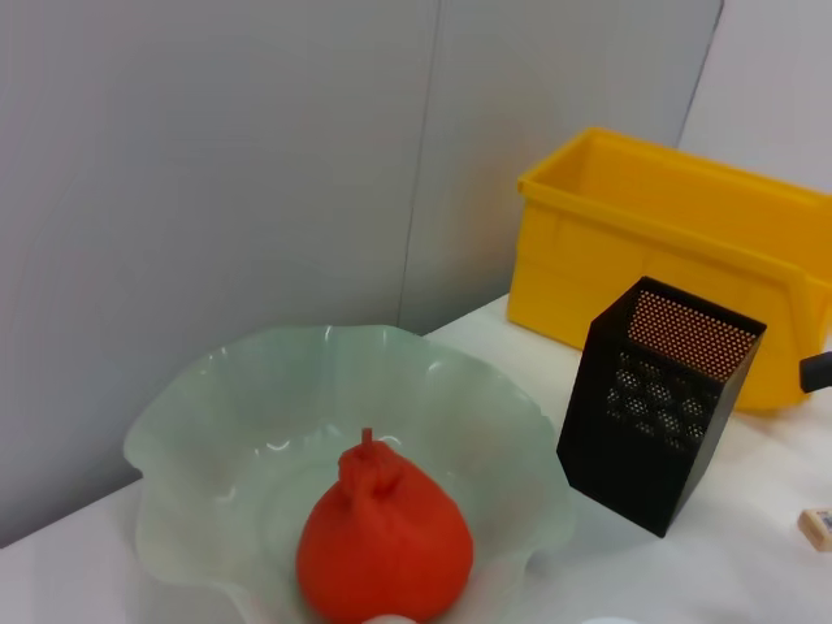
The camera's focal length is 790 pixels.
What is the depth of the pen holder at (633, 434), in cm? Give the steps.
Physical span ≈ 12.7 cm
Edge pixels: (604, 504), (691, 295)
Span in pixels = √((691 - 604)² + (504 - 295)²) = 226 px
Depth = focal length · physical span / span in pixels = 790 · 12.7 / 226 = 44.4 cm
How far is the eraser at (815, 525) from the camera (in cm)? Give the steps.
Physical span ≈ 2.0 cm
Edge pixels: (815, 510), (815, 546)
Span in pixels = 546 - 510 = 36 px
Depth = focal length · physical span / span in pixels = 790 · 2.0 / 36 = 43.9 cm
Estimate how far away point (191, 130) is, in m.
0.40
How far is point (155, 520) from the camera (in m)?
0.35
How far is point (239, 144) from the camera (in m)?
0.42
